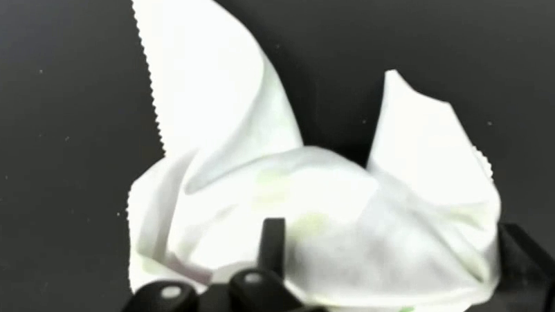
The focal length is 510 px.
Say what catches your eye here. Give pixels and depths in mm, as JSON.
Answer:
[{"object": "towel", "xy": [313, 194], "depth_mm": 161}]

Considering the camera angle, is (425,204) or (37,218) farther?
(37,218)

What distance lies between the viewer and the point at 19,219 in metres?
0.243

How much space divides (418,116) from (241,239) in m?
0.077

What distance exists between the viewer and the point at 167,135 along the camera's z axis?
21.0cm

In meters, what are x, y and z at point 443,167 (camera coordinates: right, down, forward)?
(0.055, 0.004, 0.168)

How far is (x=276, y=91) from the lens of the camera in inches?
7.57

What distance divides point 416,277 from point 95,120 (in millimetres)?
150

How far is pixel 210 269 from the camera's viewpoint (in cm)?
15.7

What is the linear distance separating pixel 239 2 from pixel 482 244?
12.5cm

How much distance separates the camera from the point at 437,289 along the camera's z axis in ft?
0.466

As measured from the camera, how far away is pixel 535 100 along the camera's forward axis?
197 millimetres

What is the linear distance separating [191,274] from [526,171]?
142 millimetres

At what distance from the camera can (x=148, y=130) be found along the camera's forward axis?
22.0 centimetres

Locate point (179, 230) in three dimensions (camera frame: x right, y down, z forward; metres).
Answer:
(-0.031, 0.024, 0.163)

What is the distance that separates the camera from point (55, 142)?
228 mm

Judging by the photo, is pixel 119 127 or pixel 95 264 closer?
pixel 119 127
